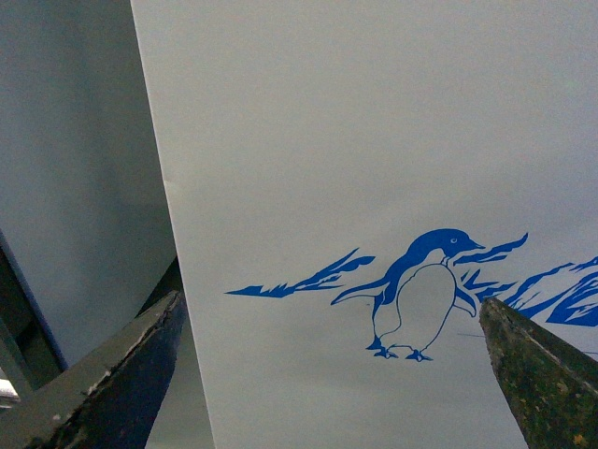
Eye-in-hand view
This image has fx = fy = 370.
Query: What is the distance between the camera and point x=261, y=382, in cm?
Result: about 34.7 cm
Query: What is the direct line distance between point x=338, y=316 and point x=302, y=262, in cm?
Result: about 5.8 cm
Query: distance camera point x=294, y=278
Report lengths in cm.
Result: about 27.7 cm
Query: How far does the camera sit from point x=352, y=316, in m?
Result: about 0.291 m
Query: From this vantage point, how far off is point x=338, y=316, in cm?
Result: about 29.2 cm
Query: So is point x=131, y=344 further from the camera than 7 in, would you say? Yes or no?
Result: no
